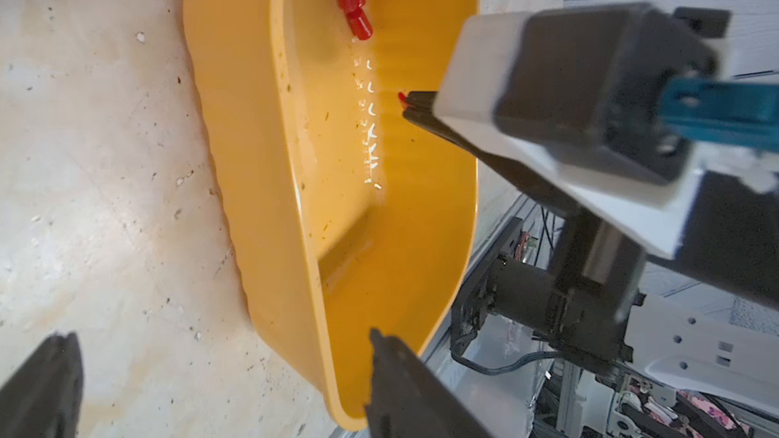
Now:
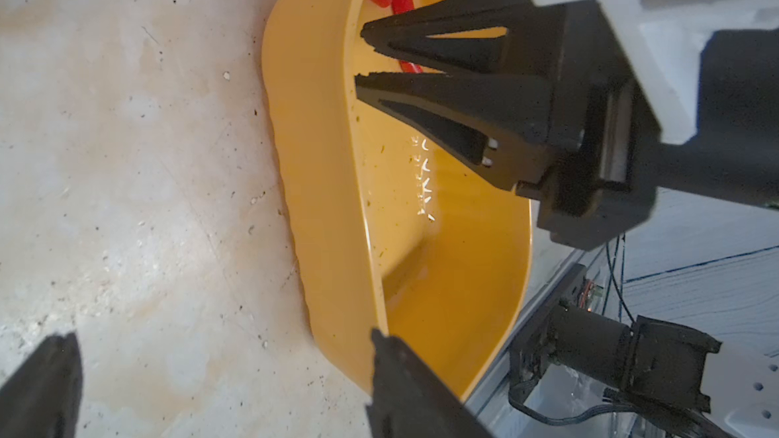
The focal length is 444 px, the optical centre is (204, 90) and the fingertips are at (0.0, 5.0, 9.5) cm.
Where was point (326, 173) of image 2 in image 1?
[257, 151]
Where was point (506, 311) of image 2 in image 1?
[452, 278]
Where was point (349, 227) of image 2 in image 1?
[282, 215]
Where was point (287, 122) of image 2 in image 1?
[214, 96]
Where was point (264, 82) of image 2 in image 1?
[187, 45]
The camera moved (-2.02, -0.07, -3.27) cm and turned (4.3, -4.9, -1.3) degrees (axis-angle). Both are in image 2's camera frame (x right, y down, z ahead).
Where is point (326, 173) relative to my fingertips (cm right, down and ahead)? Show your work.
Match in image 1: (257, 151)
Lens distortion: small
Corrected for the turn = (257, 151) rotated by (-4.3, 4.9, 1.3) degrees = (295, 188)
Disparity in x = 295 - 326 = -31 px
Pixels from centre = 295 - 204 = 91 px
Depth = (focal length × move right - pixels from centre × move ahead) / disparity = (444 × (-2.02) - 91 × (-3.27)) / (-31) = (-896.88 - (-297.57)) / (-31) = -599.31 / (-31) = 19.3 cm
Right of the camera ≈ 5.3 cm
Down from the camera ≈ 3.4 cm
From the fingertips = (right, down, depth) - fingertips = (5.3, 3.4, 19.3) - (0.0, 5.0, 9.5) = (5.3, -1.6, 9.8) cm
Would the fingertips close on that exact spot? no
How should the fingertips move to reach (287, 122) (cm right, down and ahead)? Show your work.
Match in image 1: (214, 96)
Lens distortion: small
Corrected for the turn = (214, 96) rotated by (-4.3, 4.9, 1.3) degrees = (252, 130)
Disparity in x = 252 - 287 = -35 px
Pixels from centre = 252 - 204 = 48 px
Depth = (focal length × move right - pixels from centre × move ahead) / disparity = (444 × (-2.02) - 48 × (-3.27)) / (-35) = (-896.88 - (-156.96)) / (-35) = -739.92 / (-35) = 21.1 cm
Right of the camera = (x - centre x) × depth / focal length = (287 - 204) × 21.1 / 444 = 3.9 cm
Down from the camera = (y - centre y) × depth / focal length = (122 - 90) × 21.1 / 444 = 1.5 cm
From the fingertips = (right, down, depth) - fingertips = (3.9, 1.5, 21.1) - (0.0, 5.0, 9.5) = (3.9, -3.5, 11.6) cm
Would the fingertips close on that exact spot? no
